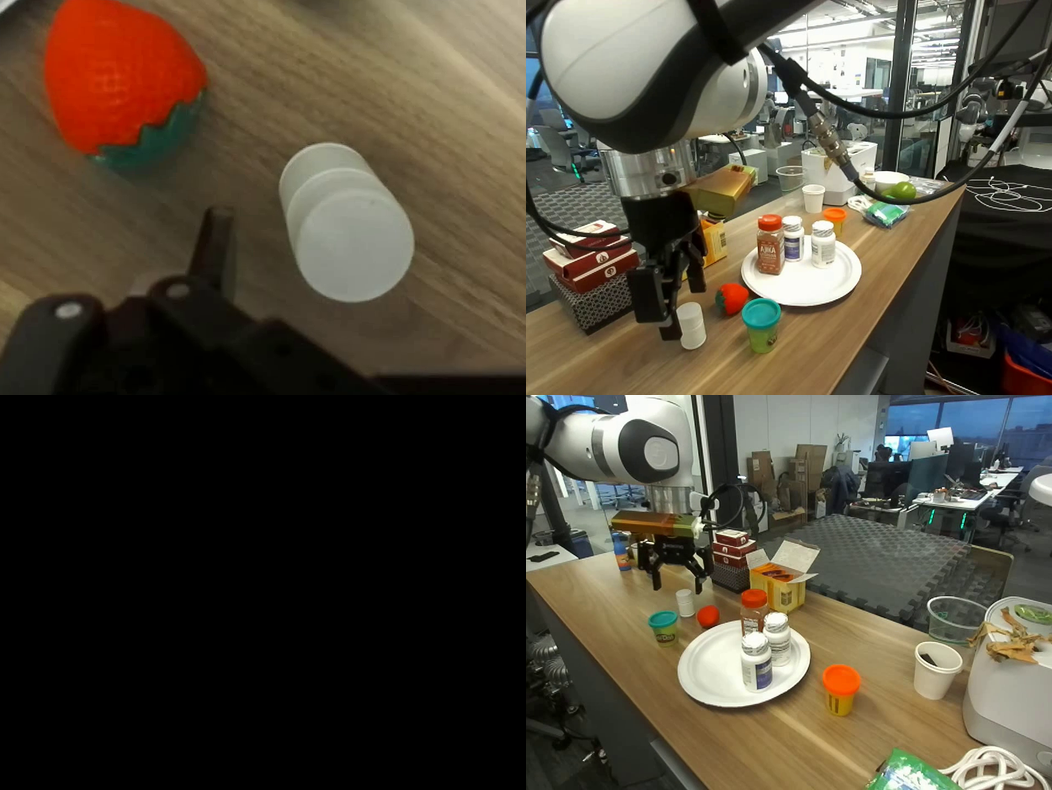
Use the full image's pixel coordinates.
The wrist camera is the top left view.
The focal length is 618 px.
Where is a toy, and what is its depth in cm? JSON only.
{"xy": [120, 74], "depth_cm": 16.3}
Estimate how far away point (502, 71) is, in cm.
21.1
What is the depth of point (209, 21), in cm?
20.0
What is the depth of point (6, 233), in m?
0.212
